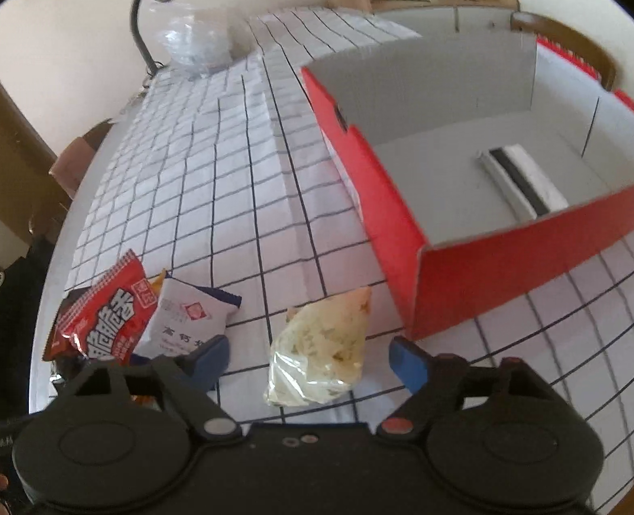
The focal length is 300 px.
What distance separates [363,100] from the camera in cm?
25.2

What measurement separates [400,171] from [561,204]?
150mm

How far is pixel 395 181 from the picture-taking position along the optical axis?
0.854ft

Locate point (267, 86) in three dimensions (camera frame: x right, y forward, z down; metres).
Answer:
(-0.081, 0.441, -0.288)

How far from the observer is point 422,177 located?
25.6 cm

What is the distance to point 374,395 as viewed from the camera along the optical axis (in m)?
0.171

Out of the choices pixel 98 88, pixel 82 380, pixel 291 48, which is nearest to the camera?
pixel 82 380

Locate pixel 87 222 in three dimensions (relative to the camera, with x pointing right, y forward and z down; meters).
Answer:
(-0.375, 0.386, -0.062)

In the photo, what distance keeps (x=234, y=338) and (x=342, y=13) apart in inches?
34.77

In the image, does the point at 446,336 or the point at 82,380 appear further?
the point at 446,336

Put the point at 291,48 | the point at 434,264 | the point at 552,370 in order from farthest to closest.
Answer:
the point at 291,48
the point at 552,370
the point at 434,264

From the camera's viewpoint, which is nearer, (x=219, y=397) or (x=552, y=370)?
(x=552, y=370)

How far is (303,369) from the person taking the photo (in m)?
0.107

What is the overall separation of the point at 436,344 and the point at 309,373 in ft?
0.355

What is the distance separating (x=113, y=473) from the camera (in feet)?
0.110

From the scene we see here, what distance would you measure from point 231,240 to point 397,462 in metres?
0.251

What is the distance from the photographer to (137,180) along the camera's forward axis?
0.398 m

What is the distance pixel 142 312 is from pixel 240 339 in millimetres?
79

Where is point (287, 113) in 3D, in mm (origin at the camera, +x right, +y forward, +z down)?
(-40, 376, -196)

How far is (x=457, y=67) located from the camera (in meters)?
0.233

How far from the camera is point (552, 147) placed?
24.0cm

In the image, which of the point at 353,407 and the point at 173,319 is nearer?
the point at 353,407

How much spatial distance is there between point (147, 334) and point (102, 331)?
0.050 m
